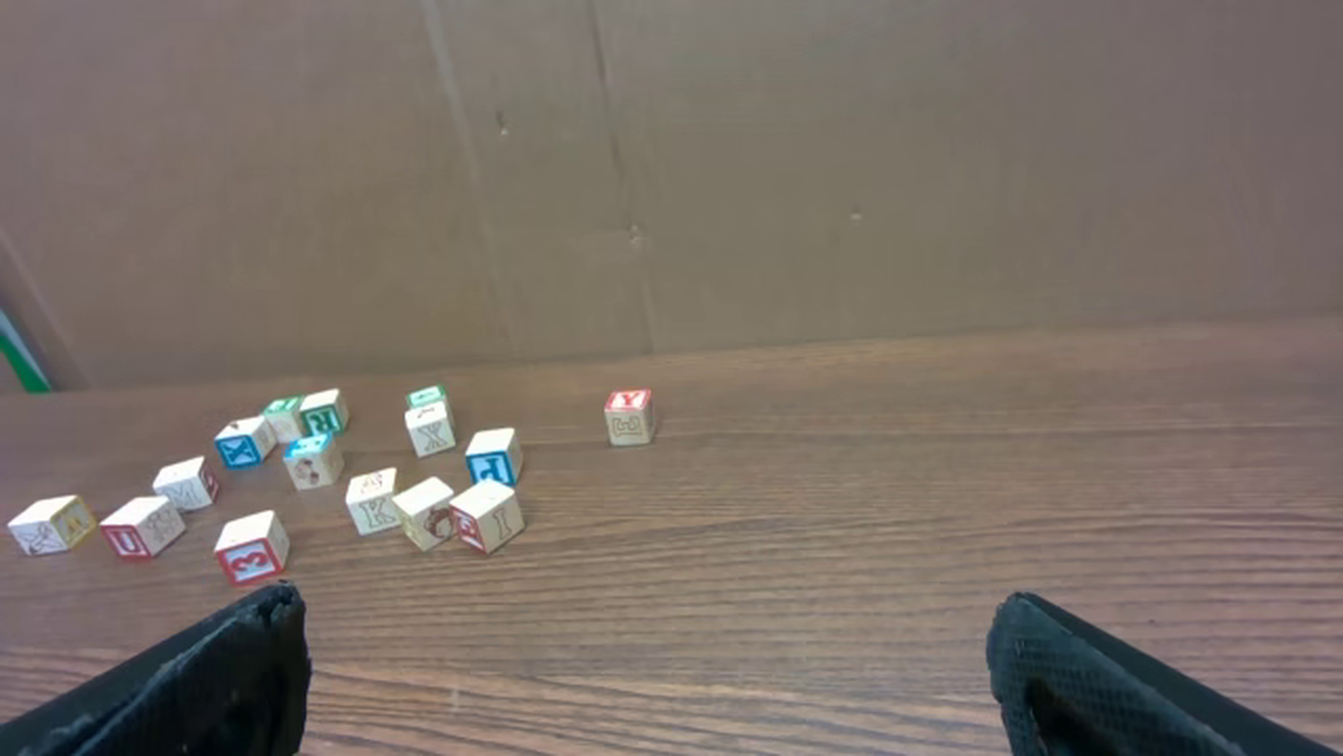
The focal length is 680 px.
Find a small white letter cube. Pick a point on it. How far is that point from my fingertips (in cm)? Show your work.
Where the fingertips would meet: pixel (664, 625), depth ≈ 9.5 cm
Small white letter cube: pixel (487, 511), depth ≈ 41.0 cm
Forward = object depth - fingertip depth = 41.0 - 9.5 = 31.5 cm
Right of the fingertips ≈ -10.7 cm
Down from the fingertips ≈ 4.7 cm
Total distance = sqrt(forward^2 + right^2 + down^2) = sqrt(31.5^2 + (-10.7)^2 + 4.7^2) = 33.6 cm
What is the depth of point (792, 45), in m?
0.524
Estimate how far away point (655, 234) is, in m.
0.612
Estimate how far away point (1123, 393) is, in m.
0.470
